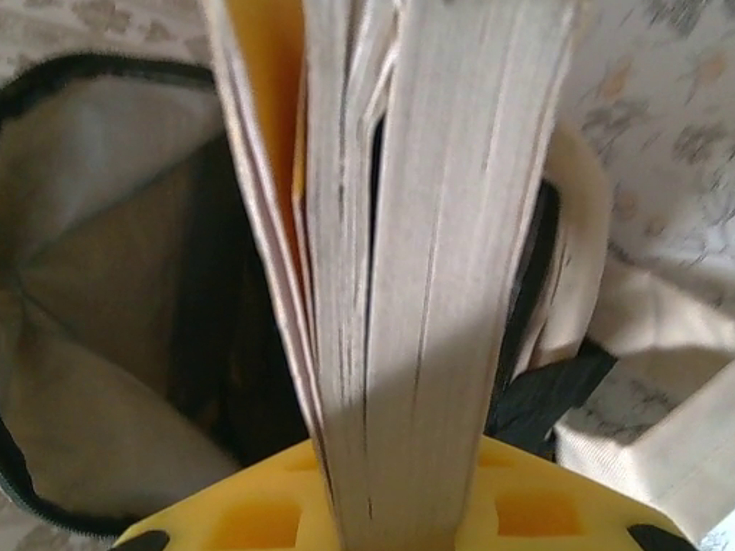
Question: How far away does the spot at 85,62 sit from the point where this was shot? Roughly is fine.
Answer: 22 centimetres

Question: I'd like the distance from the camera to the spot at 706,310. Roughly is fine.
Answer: 22 centimetres

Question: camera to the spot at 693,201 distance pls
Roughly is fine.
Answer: 24 centimetres

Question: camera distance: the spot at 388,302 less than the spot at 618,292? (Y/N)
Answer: Y

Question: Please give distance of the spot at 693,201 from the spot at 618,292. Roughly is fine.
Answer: 5 centimetres

